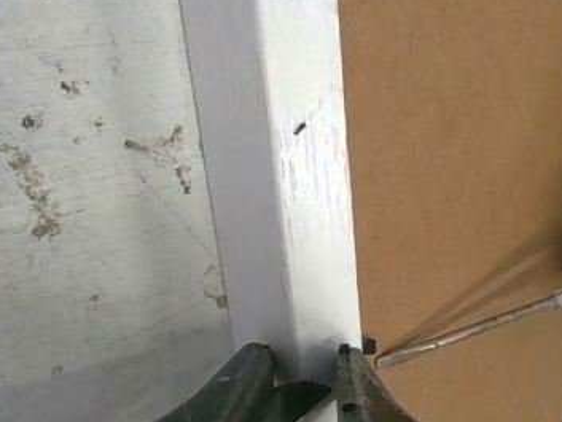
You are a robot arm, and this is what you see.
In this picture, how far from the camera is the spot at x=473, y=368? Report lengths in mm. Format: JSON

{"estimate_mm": 201}

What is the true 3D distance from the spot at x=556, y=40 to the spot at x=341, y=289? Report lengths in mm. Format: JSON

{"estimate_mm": 101}

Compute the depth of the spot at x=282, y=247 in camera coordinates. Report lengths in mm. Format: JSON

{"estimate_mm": 136}

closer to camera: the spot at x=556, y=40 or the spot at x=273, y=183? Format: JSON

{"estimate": "spot at x=273, y=183"}

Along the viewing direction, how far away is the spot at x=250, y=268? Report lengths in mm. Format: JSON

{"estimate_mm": 146}

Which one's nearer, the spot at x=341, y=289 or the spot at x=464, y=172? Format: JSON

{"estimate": "spot at x=341, y=289"}

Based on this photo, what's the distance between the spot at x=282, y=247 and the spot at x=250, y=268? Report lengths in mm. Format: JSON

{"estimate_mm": 13}

